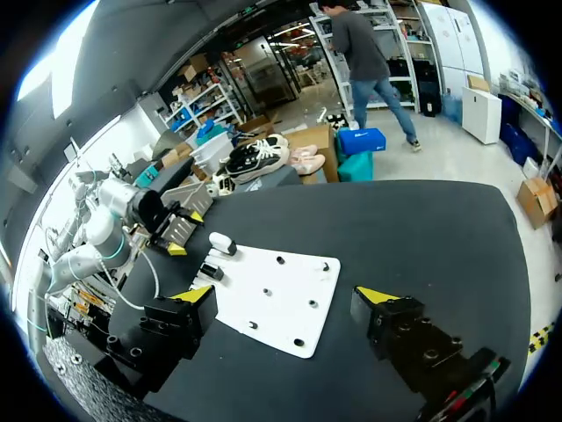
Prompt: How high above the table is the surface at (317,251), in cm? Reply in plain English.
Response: Its height is 0 cm.

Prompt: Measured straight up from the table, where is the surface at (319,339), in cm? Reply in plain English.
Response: Its height is 0 cm.

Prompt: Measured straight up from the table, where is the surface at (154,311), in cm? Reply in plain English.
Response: Its height is 22 cm.

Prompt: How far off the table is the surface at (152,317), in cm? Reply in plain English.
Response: Its height is 22 cm.

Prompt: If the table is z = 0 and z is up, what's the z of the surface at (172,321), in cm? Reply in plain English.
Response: It's 21 cm up.

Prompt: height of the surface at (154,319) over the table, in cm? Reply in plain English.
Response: Its height is 22 cm.

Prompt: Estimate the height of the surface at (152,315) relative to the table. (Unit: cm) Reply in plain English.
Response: Its height is 22 cm.

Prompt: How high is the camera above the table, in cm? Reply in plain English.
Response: It's 26 cm up.

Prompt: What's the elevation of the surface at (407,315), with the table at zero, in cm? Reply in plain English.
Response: It's 18 cm up.

